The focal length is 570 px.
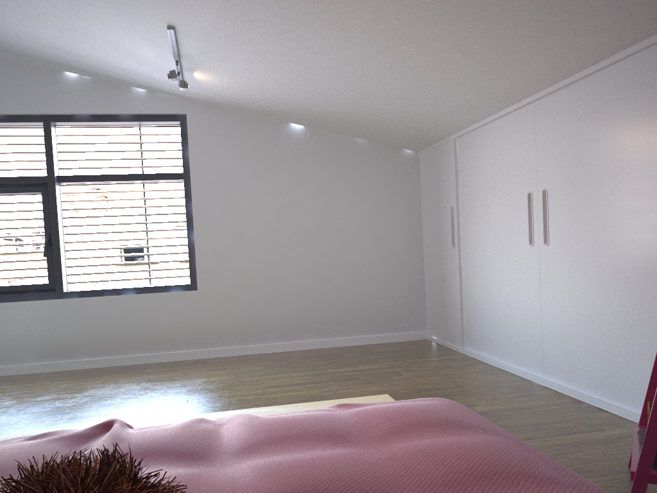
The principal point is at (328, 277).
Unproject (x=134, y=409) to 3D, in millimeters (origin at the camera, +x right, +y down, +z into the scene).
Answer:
(-1173, 794, 3432)

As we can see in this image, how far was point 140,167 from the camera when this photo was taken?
499 centimetres

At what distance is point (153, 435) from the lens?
1.39m

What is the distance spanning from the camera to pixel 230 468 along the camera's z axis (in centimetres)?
121

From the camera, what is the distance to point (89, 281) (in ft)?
16.2

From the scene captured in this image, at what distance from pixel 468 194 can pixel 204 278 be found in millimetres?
2336

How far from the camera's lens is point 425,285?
536cm

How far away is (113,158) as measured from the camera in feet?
16.2

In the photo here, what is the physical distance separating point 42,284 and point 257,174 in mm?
2055

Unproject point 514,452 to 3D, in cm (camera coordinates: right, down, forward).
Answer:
(40, 38, 122)

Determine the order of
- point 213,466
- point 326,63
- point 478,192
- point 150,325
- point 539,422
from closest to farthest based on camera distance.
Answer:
1. point 213,466
2. point 539,422
3. point 326,63
4. point 478,192
5. point 150,325

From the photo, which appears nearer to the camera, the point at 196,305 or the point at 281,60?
the point at 281,60

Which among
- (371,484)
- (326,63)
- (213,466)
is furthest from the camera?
(326,63)

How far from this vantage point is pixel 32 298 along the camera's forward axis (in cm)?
474

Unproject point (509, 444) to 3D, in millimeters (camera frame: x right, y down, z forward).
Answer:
(412, 379, 1291)

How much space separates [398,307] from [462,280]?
89cm

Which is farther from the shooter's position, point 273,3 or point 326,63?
point 326,63

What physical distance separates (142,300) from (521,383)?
123 inches

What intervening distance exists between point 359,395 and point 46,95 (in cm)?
353

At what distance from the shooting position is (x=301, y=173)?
510 centimetres

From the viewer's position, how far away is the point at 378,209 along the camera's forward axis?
5.25 m

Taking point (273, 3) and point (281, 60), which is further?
point (281, 60)

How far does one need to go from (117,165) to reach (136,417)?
8.42 feet
